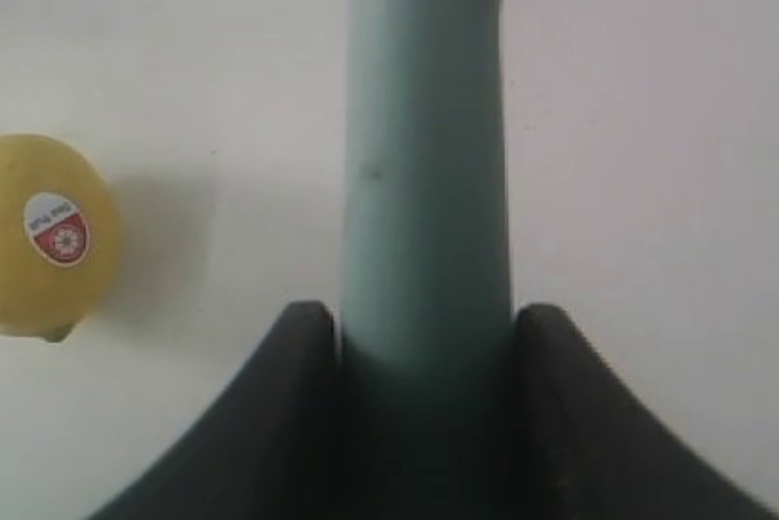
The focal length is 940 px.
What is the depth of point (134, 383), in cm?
31.6
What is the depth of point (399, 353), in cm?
10.4
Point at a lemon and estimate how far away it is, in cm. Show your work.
Position in the image: (18, 216)
Opposite edges: (18, 136), (18, 334)
Span in pixels = 334 - 136 = 198 px
True span ≈ 6.0 cm
Depth = focal length · true span / span in pixels = 940 · 6.0 / 198 = 28.5 cm
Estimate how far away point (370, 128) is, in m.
0.106
